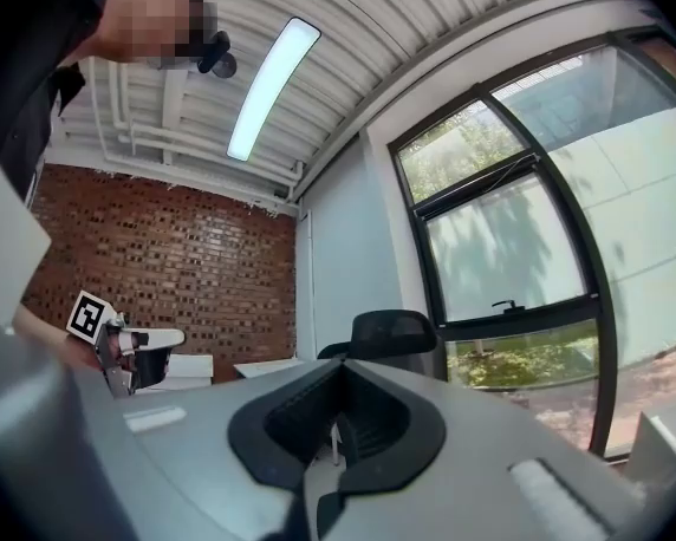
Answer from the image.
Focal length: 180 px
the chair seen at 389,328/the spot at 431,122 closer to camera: The chair seen at 389,328
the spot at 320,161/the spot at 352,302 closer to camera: The spot at 352,302
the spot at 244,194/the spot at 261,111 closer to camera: The spot at 261,111
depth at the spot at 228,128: 1.4 m
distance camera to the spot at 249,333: 1.6 m
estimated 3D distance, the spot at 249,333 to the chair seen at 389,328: 1.5 m
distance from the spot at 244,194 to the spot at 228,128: 0.8 m
